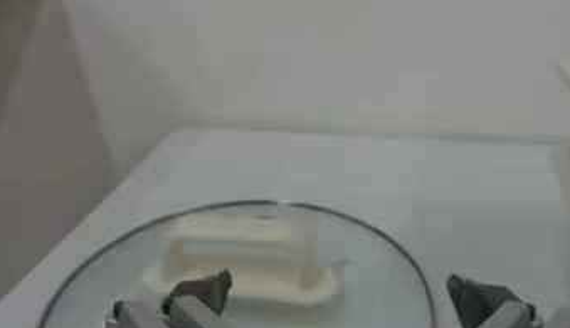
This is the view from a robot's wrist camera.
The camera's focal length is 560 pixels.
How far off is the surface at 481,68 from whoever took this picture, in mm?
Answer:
619
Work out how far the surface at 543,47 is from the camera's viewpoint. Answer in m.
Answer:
0.594
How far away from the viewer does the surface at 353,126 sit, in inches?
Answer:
26.9
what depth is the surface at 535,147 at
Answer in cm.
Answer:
60.8
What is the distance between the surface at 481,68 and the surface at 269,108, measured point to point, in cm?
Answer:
26.1
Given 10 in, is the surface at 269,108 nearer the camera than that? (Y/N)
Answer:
N
